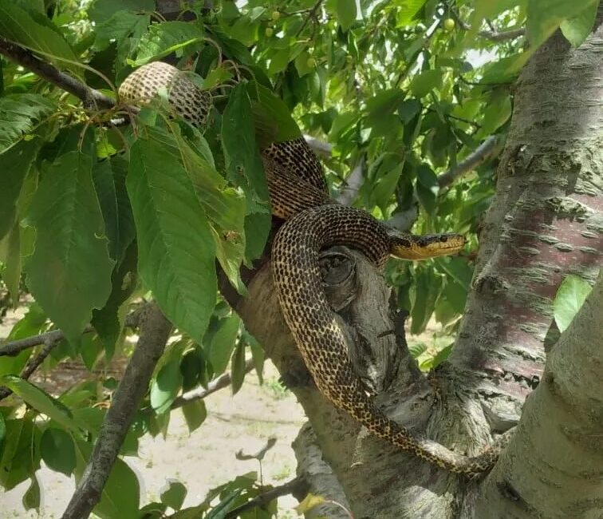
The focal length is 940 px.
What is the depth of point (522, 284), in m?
0.811
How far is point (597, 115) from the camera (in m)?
0.828
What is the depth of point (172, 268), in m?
0.565
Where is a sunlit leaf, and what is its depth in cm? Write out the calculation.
Location: (171, 234)
Edge pixels: (147, 128), (198, 339)
Apparent span = sqrt((198 - 147)^2 + (339 - 128)^2) = 217 px
True span ≈ 13.0 cm
Depth = focal length * true span / apparent span = 940 * 13.0 / 217 = 56.3 cm
